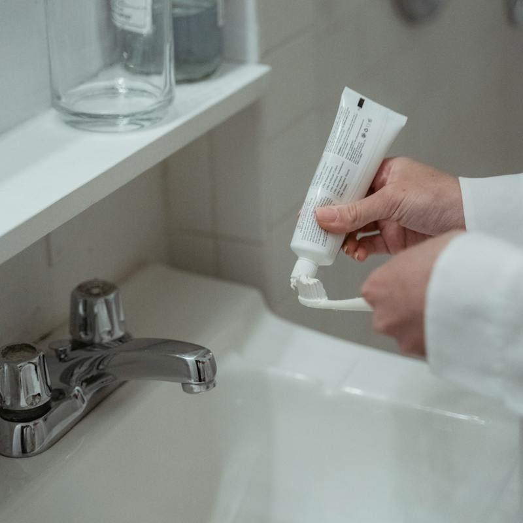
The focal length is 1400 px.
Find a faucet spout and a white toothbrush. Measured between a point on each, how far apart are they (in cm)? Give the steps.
Faucet spout: at (140, 364), depth ≈ 101.1 cm
White toothbrush: at (321, 299), depth ≈ 101.6 cm
Offset in the image plane ≈ 13.9 cm
Depth offset = 101.6 - 101.1 = 0.5 cm
Straight-line distance = sqrt(offset in the image plane^2 + depth offset^2) = sqrt(13.9^2 + 0.5^2) = 13.9 cm
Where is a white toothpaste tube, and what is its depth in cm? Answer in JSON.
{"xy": [343, 175], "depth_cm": 101.4}
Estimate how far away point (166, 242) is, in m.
1.278
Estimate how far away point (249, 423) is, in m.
1.146
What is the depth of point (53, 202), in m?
0.946
